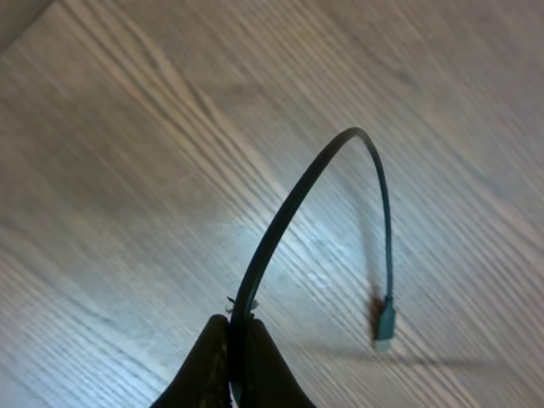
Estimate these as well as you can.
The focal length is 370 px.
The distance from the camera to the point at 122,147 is 25.7 centimeters.
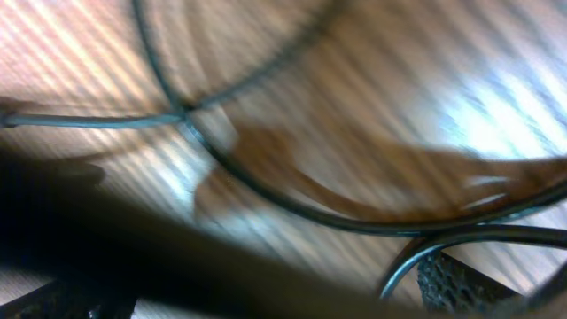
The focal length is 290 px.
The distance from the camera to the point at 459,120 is 7.7 centimeters.
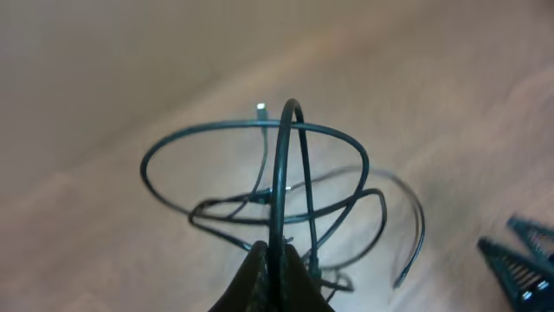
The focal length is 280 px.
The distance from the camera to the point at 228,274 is 47.7 centimeters.
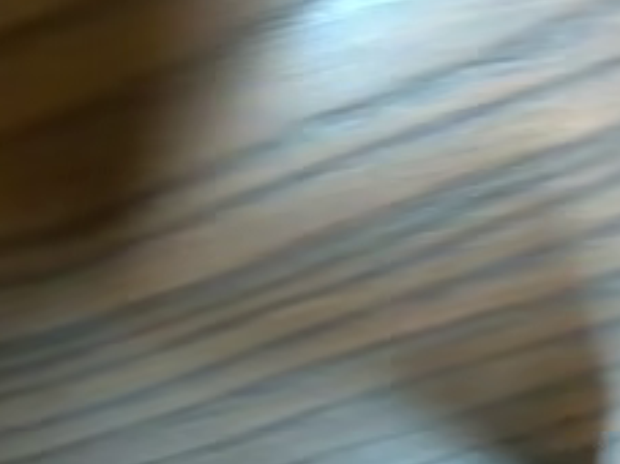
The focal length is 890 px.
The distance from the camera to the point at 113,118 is 8.2 centimeters.
